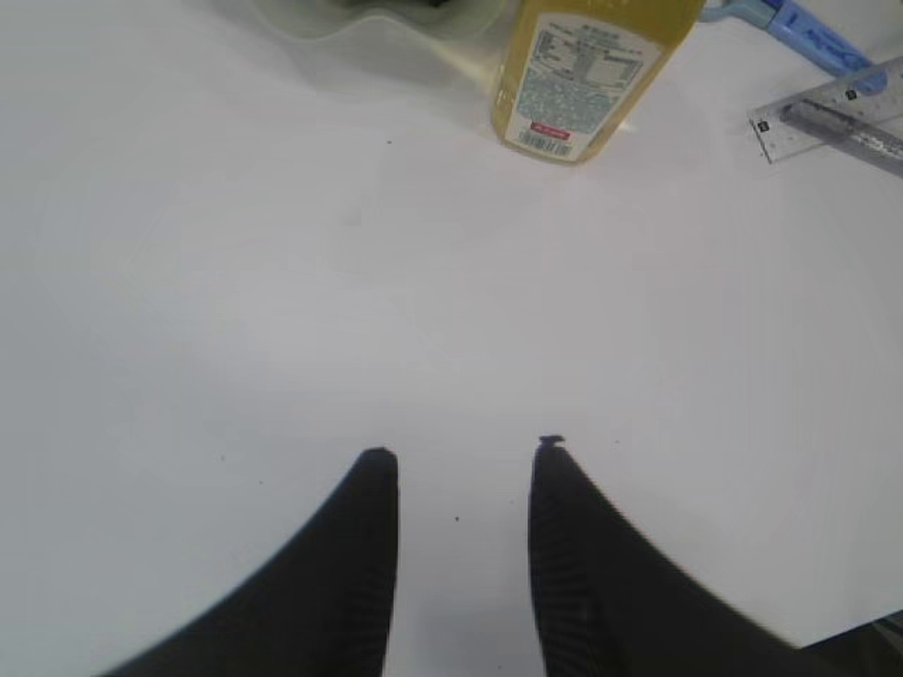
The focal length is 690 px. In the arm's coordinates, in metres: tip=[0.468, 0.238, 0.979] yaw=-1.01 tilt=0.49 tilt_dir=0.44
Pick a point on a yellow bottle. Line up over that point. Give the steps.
Yellow bottle: pixel (584, 57)
Spot straight below the gripper: (430, 436)
Error right in the image ≈ 0.050 m
Error up in the image ≈ 0.138 m
Image right, in the arm's axes = (cos(yaw), sin(yaw)) = (cos(-1.01), sin(-1.01)) = (0.532, -0.847)
Image up, in the arm's axes = (-sin(yaw), cos(yaw)) = (0.847, 0.532)
Move = error right * image right + error up * image up = 0.050 * (0.532, -0.847) + 0.138 * (0.847, 0.532) = (0.143, 0.031) m
Goal = tip + move = (0.468, 0.238) + (0.143, 0.031) = (0.611, 0.269) m
Length of the move = sqrt(0.143^2 + 0.031^2) = 0.146 m
Lined up before moving (within 0.02 m)? 0.146 >= 0.02, so no
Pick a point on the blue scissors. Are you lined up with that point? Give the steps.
Blue scissors: pixel (828, 48)
Spot straight below the gripper: (430, 436)
Error right in the image ≈ 0.201 m
Error up in the image ≈ 0.198 m
Image right, in the arm's axes = (cos(yaw), sin(yaw)) = (cos(-1.01), sin(-1.01)) = (0.532, -0.847)
Image up, in the arm's axes = (-sin(yaw), cos(yaw)) = (0.847, 0.532)
Move = error right * image right + error up * image up = 0.201 * (0.532, -0.847) + 0.198 * (0.847, 0.532) = (0.275, -0.065) m
Goal = tip + move = (0.468, 0.238) + (0.275, -0.065) = (0.743, 0.173) m
Length of the move = sqrt(0.275^2 + (-0.065)^2) = 0.283 m
Lined up (within 0.02 m)? 0.283 >= 0.02, so no
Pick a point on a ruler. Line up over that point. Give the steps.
Ruler: pixel (782, 141)
Spot straight below the gripper: (430, 436)
Error right in the image ≈ 0.179 m
Error up in the image ≈ 0.151 m
Image right, in the arm's axes = (cos(yaw), sin(yaw)) = (cos(-1.01), sin(-1.01)) = (0.532, -0.847)
Image up, in the arm's axes = (-sin(yaw), cos(yaw)) = (0.847, 0.532)
Move = error right * image right + error up * image up = 0.179 * (0.532, -0.847) + 0.151 * (0.847, 0.532) = (0.223, -0.071) m
Goal = tip + move = (0.468, 0.238) + (0.223, -0.071) = (0.691, 0.167) m
Length of the move = sqrt(0.223^2 + (-0.071)^2) = 0.234 m
Lined up before moving (within 0.02 m)? 0.234 >= 0.02, so no
